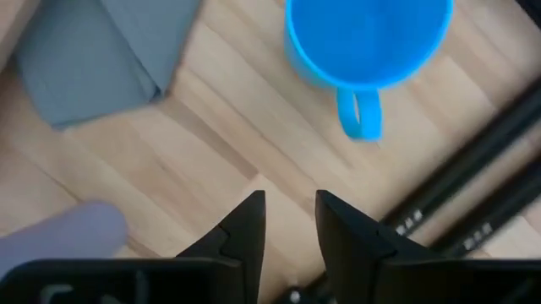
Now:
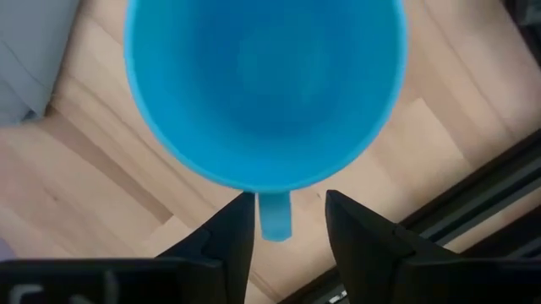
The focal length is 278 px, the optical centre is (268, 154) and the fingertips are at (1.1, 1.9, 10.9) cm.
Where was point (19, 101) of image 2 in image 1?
[151, 82]
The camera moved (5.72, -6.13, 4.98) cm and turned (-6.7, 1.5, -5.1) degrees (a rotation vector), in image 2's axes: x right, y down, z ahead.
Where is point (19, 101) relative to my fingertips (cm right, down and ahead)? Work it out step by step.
Same point in image 1: (151, 82)
Lens distortion: small
With the camera's turn undone = (151, 82) rotated by (6.7, -1.5, 5.1) degrees = (146, 34)
Parallax in x = 146 - 19 = 127 px
Pixels from centre = 146 - 268 = -122 px
Depth = (focal length * move right - pixels from centre * move ahead) / parallax = (278 * 5.72 - (-122) * 4.98) / 127 = (1590.16 - (-607.56)) / 127 = 2197.72 / 127 = 17.3 cm
Right of the camera ~ -15.7 cm
Down from the camera ~ -3.3 cm
Offset = (right, down, depth) - fingertips = (-15.7, -3.3, 17.3) - (1.1, 1.9, 10.9) = (-16.8, -5.2, 6.4) cm
Would closing now pinch that exact spot? no
